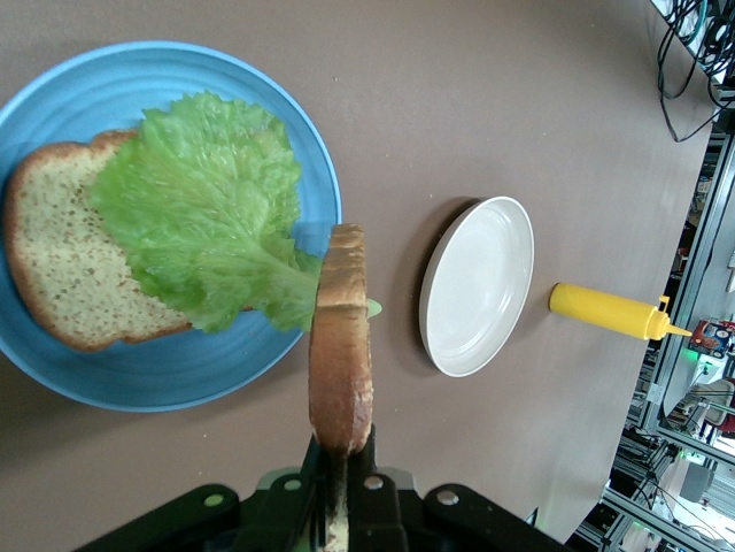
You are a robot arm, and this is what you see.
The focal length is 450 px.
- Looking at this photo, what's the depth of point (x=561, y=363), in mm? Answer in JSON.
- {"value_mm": 801}
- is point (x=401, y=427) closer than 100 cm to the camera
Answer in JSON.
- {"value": true}
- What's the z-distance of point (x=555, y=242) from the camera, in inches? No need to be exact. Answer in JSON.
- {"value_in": 25}
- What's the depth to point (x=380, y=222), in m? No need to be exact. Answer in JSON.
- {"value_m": 0.38}
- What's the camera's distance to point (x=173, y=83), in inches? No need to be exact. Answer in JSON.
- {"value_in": 9}
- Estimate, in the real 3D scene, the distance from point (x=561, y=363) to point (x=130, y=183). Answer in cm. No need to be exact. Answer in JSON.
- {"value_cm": 77}
